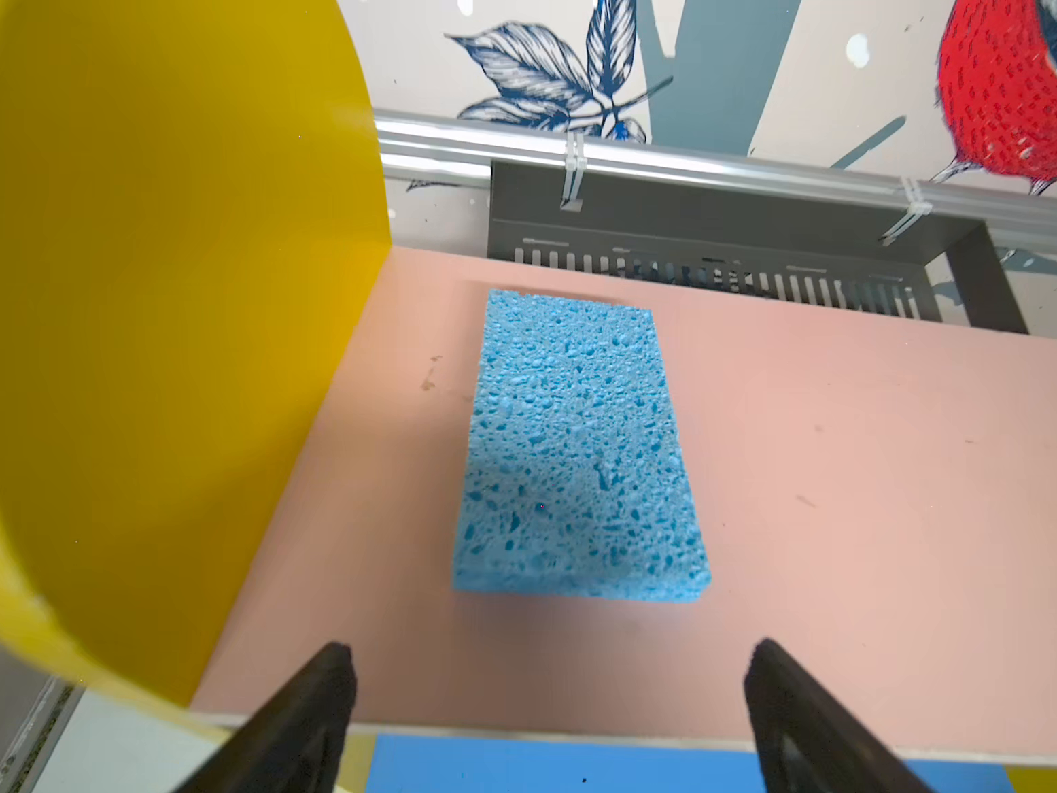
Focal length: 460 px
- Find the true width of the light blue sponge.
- roughly 7.3 centimeters
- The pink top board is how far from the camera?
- 19.5 centimeters, roughly.
